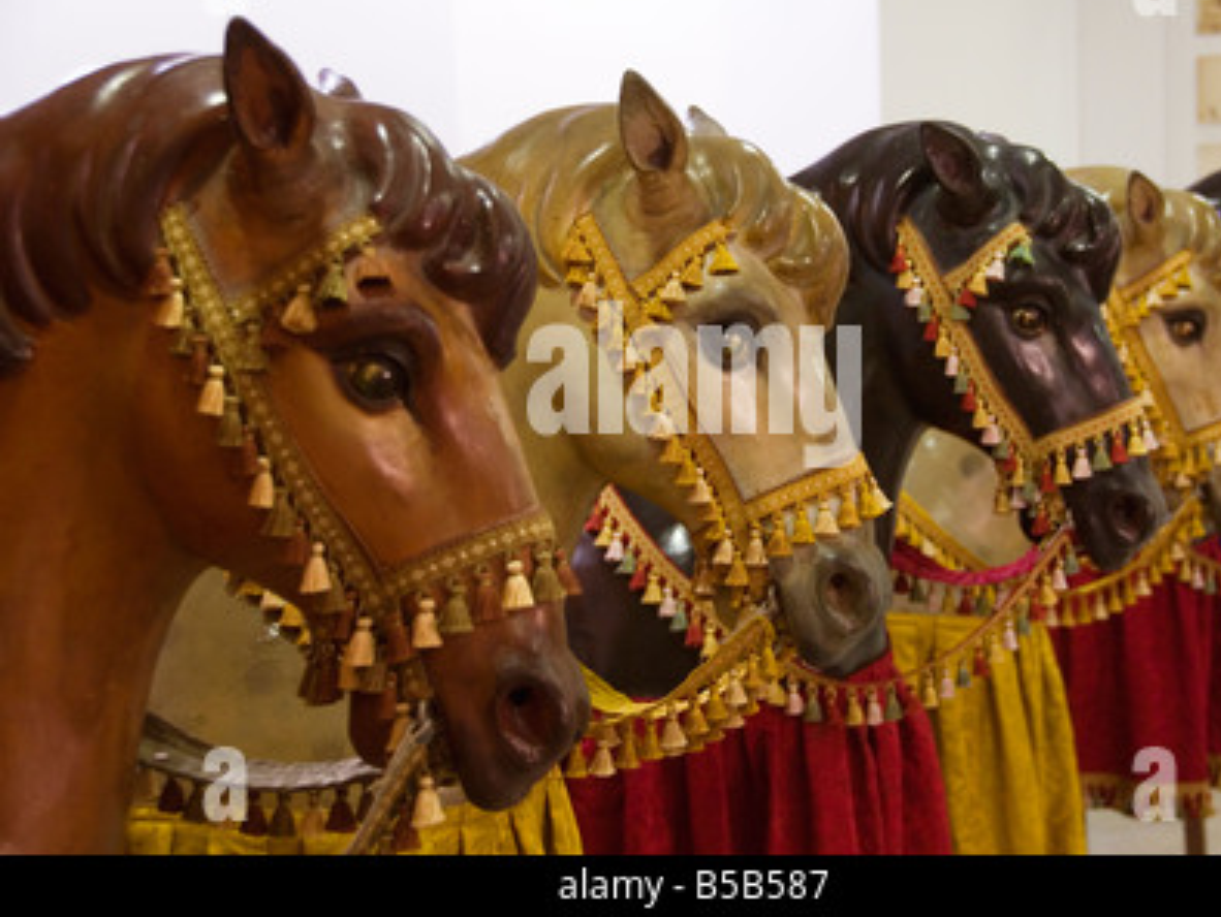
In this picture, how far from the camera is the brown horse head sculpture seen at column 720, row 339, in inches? 96.2 inches
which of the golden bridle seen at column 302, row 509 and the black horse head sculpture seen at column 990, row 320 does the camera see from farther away the black horse head sculpture
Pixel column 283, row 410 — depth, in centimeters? 183.7 centimeters
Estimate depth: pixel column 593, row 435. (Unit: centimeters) 241.5 centimeters
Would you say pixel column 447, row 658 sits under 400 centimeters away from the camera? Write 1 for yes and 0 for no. 1
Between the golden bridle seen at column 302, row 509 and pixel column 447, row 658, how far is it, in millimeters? 144 millimeters
